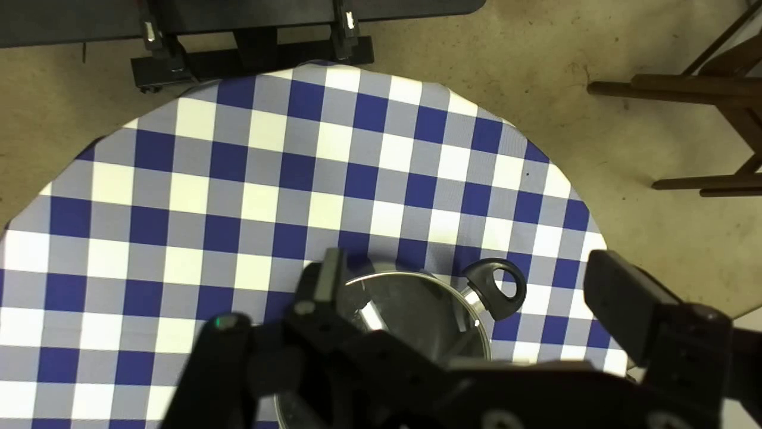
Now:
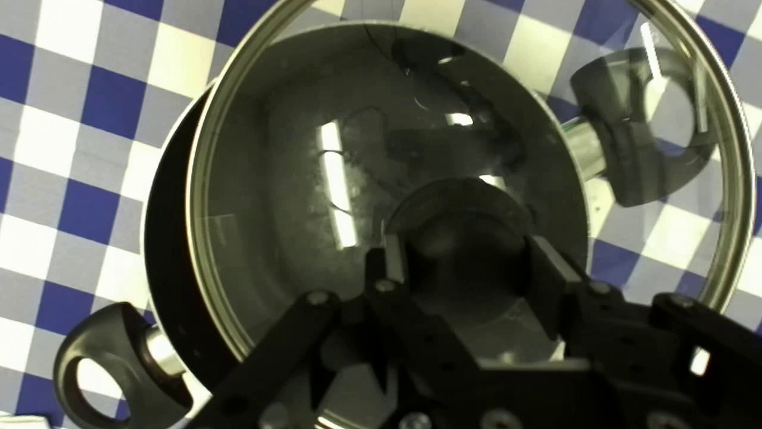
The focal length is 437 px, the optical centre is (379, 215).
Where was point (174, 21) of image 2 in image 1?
[252, 254]
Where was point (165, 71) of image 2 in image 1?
[250, 282]
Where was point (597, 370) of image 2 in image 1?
on the gripper
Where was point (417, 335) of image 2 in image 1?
on the gripper
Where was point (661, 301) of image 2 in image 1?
on the gripper
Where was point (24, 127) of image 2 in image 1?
[167, 333]
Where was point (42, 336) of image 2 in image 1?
out of view
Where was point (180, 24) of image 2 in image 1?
[256, 254]
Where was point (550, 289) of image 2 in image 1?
on the gripper
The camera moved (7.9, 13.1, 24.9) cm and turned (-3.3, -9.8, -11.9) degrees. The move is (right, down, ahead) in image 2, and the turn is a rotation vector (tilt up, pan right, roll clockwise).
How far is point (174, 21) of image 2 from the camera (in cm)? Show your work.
Match in image 1: (252, 254)
Lens distortion: small
Corrected for the turn = (252, 254) rotated by (3.3, 9.8, 11.9) degrees = (327, 210)
Disparity in y = 210 - 21 = 189 px
Pixels from centre = 210 - 215 = -5 px
Depth = (focal length · move down - pixels from centre · move ahead) / disparity = (437 · 13.1 - (-5) · 24.9) / 189 = (5724.7 - (-124.5)) / 189 = 5849.2 / 189 = 30.9 cm
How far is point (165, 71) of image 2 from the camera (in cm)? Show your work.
Match in image 1: (250, 282)
Lens distortion: small
Corrected for the turn = (250, 282) rotated by (3.3, 9.8, 11.9) degrees = (320, 235)
Disparity in y = 235 - 71 = 164 px
Pixels from centre = 235 - 215 = 20 px
Depth = (focal length · move down - pixels from centre · move ahead) / disparity = (437 · 13.1 - 20 · 24.9) / 164 = (5724.7 - 498) / 164 = 5226.7 / 164 = 31.9 cm
